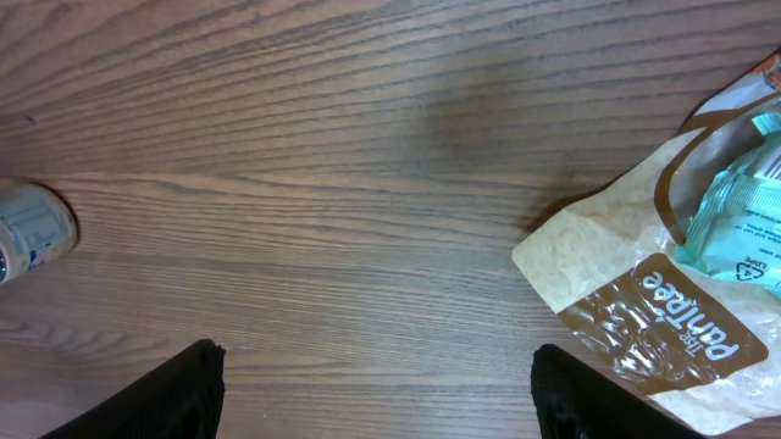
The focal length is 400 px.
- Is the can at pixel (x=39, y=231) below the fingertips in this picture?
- No.
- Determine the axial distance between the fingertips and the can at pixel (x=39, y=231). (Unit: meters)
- About 0.202 meters.
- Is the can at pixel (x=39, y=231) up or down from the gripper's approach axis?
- The gripper should go down.
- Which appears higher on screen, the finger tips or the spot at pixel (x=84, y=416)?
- In the picture, the finger tips appear higher than the spot at pixel (x=84, y=416).
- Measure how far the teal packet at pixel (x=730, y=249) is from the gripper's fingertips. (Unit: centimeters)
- approx 17.4 centimeters
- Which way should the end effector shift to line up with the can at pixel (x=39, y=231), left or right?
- From what I can see, left.
